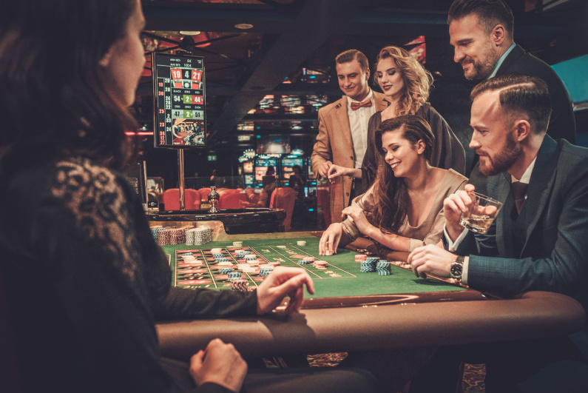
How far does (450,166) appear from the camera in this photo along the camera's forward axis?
9.98ft

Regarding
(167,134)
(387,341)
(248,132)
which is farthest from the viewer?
(248,132)

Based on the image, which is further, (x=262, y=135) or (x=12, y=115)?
(x=262, y=135)

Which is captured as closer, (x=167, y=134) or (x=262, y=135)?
(x=167, y=134)

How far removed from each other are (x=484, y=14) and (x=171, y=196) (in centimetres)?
628

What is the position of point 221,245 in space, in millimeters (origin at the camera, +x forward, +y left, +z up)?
(2816, 452, -304)

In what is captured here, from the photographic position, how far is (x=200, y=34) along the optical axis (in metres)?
6.45

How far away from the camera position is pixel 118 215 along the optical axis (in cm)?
73

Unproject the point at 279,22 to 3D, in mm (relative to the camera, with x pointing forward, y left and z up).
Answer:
(5426, 178, 2087)

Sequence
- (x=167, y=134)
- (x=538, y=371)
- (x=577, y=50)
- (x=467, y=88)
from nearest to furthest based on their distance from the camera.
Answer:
(x=538, y=371) → (x=167, y=134) → (x=577, y=50) → (x=467, y=88)

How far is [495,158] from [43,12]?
4.94ft

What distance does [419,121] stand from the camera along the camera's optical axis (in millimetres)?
2574

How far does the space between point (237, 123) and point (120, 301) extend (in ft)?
46.3

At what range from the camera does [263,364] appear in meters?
1.69

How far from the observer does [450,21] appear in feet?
8.77

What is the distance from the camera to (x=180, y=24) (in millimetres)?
5453

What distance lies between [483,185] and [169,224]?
103 inches

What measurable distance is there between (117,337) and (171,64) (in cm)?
455

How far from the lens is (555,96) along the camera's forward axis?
84.2 inches

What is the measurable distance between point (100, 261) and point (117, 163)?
248 millimetres

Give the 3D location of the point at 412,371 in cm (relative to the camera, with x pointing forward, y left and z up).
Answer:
(130, -34, -50)

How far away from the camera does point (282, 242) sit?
2.94 metres

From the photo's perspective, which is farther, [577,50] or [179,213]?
[577,50]
